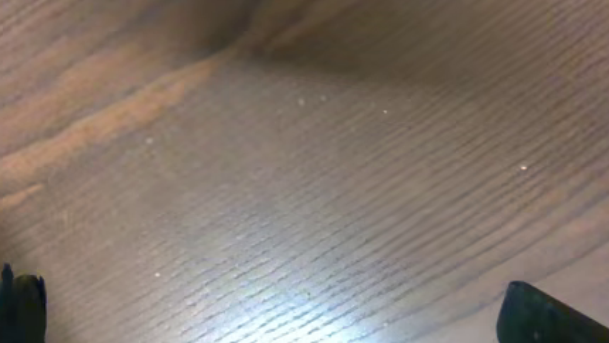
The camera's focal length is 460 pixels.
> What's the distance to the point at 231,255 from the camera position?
The scene depth at the point at 231,255 is 236 millimeters.
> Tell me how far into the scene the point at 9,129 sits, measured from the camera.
The distance between the lens and the point at 9,129 is 233 millimeters.
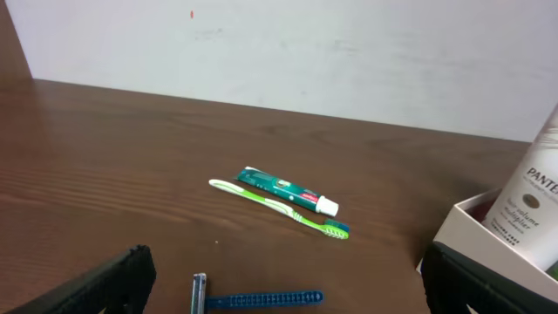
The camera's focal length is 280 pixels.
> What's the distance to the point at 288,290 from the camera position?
The scene depth at the point at 288,290 is 262 millimeters.
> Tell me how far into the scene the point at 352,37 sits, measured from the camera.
The distance between the lens and the point at 352,37 is 532 millimeters.
